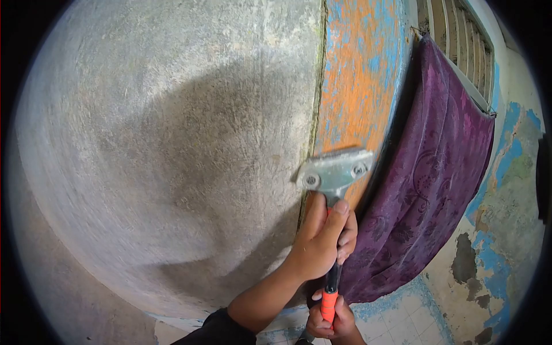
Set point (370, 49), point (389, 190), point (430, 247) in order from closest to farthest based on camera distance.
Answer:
1. point (370, 49)
2. point (389, 190)
3. point (430, 247)

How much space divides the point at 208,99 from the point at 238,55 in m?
0.054

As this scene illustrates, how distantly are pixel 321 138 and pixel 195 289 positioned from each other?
48.8 centimetres

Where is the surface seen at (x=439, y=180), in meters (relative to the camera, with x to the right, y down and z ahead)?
(0.326, 0.003, 0.253)

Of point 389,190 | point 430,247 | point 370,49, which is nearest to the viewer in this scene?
point 370,49

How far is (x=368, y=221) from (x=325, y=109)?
190 millimetres

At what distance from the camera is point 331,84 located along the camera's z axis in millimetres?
167

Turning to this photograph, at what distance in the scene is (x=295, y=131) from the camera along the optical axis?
0.193m

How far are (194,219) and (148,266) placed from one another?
9.30 inches

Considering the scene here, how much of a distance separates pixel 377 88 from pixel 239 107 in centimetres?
17.2

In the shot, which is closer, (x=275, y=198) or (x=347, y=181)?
(x=347, y=181)

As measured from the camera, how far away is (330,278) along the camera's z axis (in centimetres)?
21.9

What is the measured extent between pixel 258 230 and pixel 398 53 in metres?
0.342

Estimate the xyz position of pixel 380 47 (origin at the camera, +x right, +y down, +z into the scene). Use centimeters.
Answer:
(12.4, -16.3, 14.7)

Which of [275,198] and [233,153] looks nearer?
[233,153]

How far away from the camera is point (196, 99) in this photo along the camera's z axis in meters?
0.150

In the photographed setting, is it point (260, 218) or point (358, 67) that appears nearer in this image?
point (358, 67)

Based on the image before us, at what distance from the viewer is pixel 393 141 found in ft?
0.783

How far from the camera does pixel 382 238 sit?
288mm

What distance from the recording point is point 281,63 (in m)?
0.148

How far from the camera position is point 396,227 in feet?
1.178

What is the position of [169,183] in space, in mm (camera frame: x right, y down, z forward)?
(-141, 5, 194)

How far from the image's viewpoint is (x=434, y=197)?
27.8 centimetres
